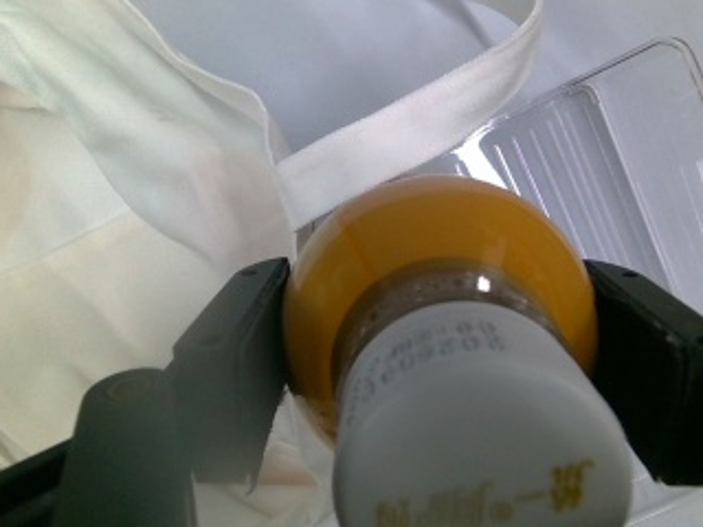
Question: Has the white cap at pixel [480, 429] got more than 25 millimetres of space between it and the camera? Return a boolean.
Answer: True

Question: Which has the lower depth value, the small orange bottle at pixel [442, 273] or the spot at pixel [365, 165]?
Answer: The small orange bottle at pixel [442, 273].

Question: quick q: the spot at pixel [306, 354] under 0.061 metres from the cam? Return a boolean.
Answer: False

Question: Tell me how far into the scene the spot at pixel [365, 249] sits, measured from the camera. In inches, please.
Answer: 3.1 inches.

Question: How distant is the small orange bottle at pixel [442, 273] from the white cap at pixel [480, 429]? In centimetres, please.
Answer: 2.8 centimetres.

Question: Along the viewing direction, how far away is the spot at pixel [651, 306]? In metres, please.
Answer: 0.078 metres.

